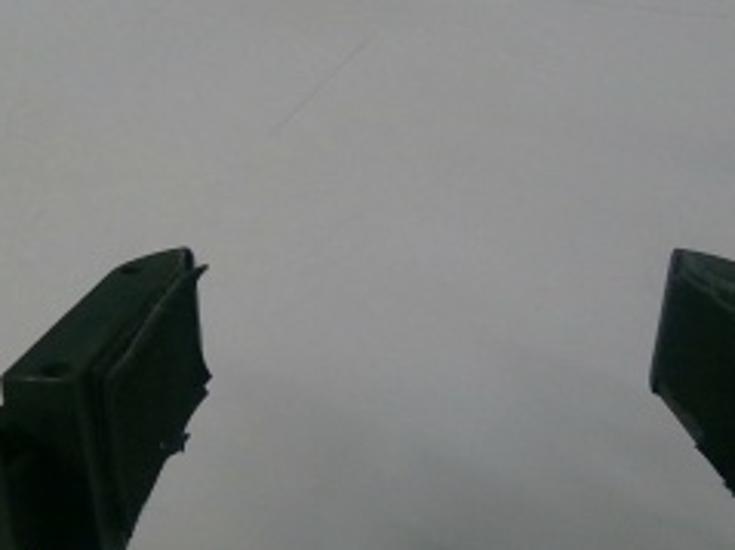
From the camera's point of view, which is nearer: point x=90, y=422 or point x=170, y=7?
point x=90, y=422

I want to know how far point x=13, y=210 is from point x=90, y=422. Use cm. Roughly is fine.
19

What's the 3D distance point x=259, y=50 to point x=198, y=161, in cm? Roughly is fine.
8

point x=13, y=210 or point x=259, y=50 nearer to camera
point x=13, y=210

Pick the nearer of point x=198, y=161 and point x=103, y=367.
point x=103, y=367

Compute the depth of point x=143, y=222 in camera coordinates. Use cm. Roughly is fine.
21

If you stretched a string from point x=103, y=367 straight to point x=143, y=222, how long would it be, in cm? Roughly is fine.
15

